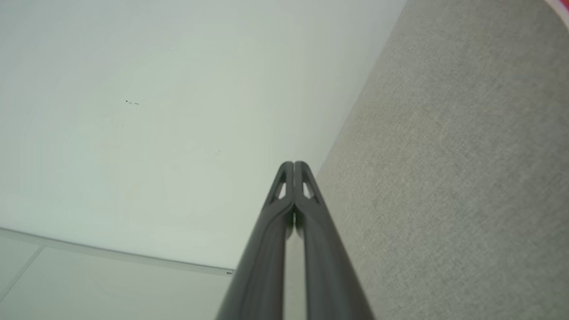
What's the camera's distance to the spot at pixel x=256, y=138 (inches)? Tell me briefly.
Approximately 27.1 in.
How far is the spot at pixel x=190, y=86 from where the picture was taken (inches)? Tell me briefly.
It's roughly 23.7 in from the lens.
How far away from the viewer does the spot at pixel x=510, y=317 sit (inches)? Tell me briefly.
It's roughly 4.7 in from the lens.
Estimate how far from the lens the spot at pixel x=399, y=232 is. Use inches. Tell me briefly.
Depth: 8.3 in.
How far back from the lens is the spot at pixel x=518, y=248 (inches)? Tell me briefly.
The spot at pixel x=518, y=248 sits about 4.8 in away.
